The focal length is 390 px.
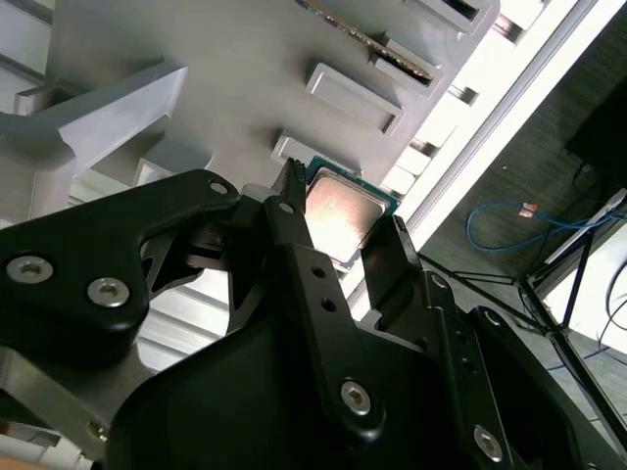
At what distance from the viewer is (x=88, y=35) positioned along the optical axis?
0.223 meters

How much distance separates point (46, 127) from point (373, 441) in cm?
13.2

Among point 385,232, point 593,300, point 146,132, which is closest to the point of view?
point 385,232

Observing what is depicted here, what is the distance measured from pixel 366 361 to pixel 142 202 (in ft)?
0.201

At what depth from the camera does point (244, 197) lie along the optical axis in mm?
121

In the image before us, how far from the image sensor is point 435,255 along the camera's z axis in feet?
4.404

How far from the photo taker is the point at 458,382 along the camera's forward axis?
3.11 inches

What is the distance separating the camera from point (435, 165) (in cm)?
26.3

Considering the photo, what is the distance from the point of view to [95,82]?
9.32 inches

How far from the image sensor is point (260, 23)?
0.215 m

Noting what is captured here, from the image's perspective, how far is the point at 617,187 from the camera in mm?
1092

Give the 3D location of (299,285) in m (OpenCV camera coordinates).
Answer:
(-0.003, 0.011, 0.083)

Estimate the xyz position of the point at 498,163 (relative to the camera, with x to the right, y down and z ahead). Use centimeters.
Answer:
(55.3, -20.5, 114.9)

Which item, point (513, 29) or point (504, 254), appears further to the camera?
point (504, 254)

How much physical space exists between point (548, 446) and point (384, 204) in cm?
9.0

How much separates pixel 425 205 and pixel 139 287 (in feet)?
0.788

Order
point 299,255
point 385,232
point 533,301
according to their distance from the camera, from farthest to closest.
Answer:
point 533,301
point 385,232
point 299,255

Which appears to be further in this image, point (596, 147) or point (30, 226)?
point (596, 147)

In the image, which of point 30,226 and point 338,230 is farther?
point 338,230

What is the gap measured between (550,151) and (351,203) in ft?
3.943

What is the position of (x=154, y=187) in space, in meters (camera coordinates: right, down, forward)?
(-0.039, -0.011, 0.097)

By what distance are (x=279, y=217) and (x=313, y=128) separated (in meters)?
0.151

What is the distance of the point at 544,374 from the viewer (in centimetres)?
9.8
